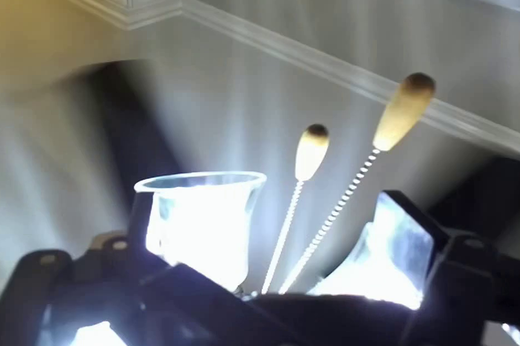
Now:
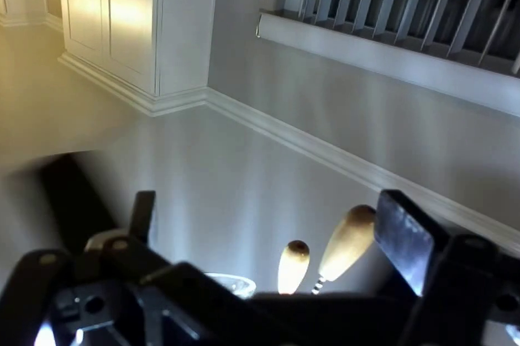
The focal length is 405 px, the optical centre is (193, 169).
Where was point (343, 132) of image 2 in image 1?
[328, 35]
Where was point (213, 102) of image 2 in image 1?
[190, 11]
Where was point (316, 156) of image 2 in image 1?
[300, 63]
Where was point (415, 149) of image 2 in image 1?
[399, 48]
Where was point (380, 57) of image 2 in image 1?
out of view
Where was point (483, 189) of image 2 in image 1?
[464, 84]
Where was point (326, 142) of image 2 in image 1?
[310, 47]
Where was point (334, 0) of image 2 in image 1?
out of view
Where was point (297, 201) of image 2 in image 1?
[283, 109]
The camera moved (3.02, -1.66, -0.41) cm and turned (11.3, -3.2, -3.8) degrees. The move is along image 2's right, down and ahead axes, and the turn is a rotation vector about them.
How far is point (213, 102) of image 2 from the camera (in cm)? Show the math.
In image 1: (190, 11)
Lens distortion: small
Corrected for the turn = (190, 11) rotated by (-11.3, 3.2, 3.8) degrees = (220, 98)
Parallax in x = 220 − 213 = 7 px, too small to triangulate
Depth ≈ 178.9 cm
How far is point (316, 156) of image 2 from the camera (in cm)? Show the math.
In image 1: (300, 63)
Lens distortion: small
Corrected for the turn = (300, 63) rotated by (-11.3, 3.2, 3.8) degrees = (325, 152)
Parallax in x = 325 − 316 = 9 px, too small to triangulate
Depth ≈ 145.5 cm
